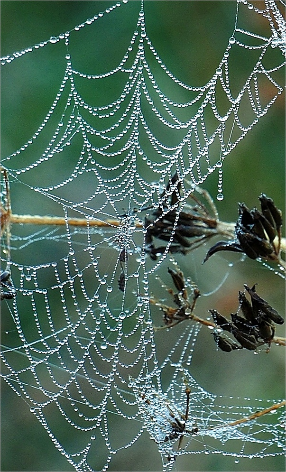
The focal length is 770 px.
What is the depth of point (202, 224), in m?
0.312
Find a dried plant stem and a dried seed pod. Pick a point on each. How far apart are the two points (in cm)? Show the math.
Dried plant stem: at (62, 220), depth ≈ 29.6 cm
Dried seed pod: at (223, 248), depth ≈ 27.8 cm
Offset in the image plane ≈ 6.1 cm
Depth offset = 29.6 - 27.8 = 1.8 cm
Straight-line distance = √(offset in the image plane² + depth offset²) = √(6.1² + 1.8²) = 6.4 cm
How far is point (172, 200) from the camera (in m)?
0.300
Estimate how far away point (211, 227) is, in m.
0.310
